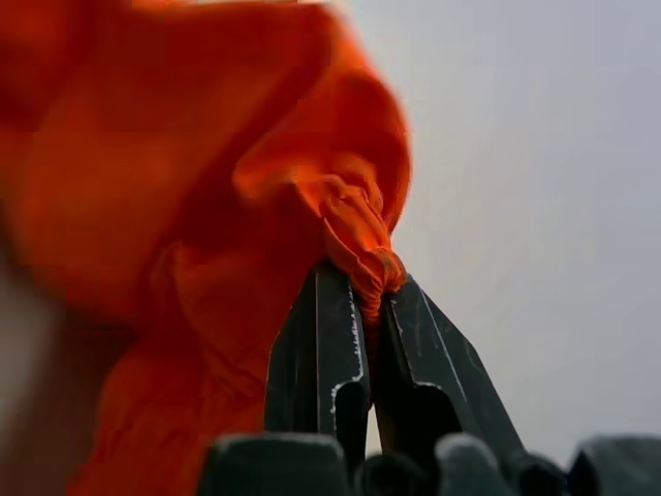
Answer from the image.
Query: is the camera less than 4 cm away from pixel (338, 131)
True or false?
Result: false
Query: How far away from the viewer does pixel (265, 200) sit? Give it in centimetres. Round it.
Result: 10 cm
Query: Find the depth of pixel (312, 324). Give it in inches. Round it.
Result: 3 in
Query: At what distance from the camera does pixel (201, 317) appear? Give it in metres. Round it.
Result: 0.12 m
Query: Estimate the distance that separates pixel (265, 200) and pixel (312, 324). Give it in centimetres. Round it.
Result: 4 cm
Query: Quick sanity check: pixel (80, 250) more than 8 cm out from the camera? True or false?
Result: true
